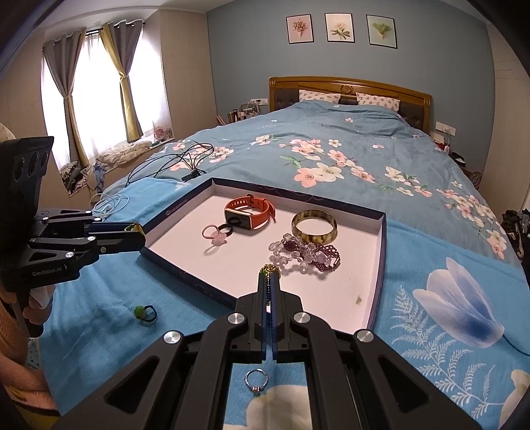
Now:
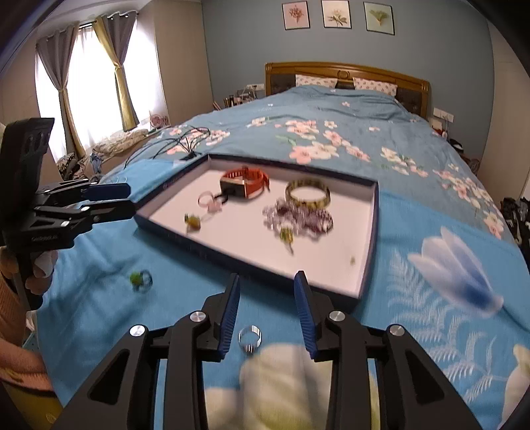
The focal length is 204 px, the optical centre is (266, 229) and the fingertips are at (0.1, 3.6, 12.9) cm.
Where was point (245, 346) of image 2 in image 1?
[252, 387]
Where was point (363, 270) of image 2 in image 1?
[369, 310]
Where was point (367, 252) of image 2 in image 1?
[374, 290]
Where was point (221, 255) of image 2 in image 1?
[226, 295]
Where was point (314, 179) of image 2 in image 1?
[321, 210]
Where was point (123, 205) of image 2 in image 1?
[131, 237]
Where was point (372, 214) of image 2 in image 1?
[379, 248]
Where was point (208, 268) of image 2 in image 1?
[214, 307]
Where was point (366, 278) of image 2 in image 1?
[373, 318]
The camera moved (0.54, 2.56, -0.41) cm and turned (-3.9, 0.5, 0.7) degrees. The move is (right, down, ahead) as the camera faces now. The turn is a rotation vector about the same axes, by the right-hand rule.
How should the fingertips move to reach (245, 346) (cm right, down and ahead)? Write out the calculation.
In image 1: (252, 387)
Lens distortion: too large to triangulate
Depth by eye ≈ 14.0 cm
Right of the camera ≈ -1.6 cm
Down from the camera ≈ 9.2 cm
From the fingertips = (right, down, depth) - fingertips = (-1.6, 9.2, 14.0) - (0.1, 3.6, 12.9) = (-1.7, 5.6, 1.1) cm
Between the fingers? no
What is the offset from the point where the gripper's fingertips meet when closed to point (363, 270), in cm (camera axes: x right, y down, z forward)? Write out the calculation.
In image 1: (369, 310)
Lens distortion: too large to triangulate
Depth by eye ≈ 17.4 cm
Right of the camera ≈ 9.2 cm
Down from the camera ≈ 3.9 cm
From the fingertips = (right, down, depth) - fingertips = (9.2, 3.9, 17.4) - (0.1, 3.6, 12.9) = (9.1, 0.3, 4.5) cm
Between the fingers? no
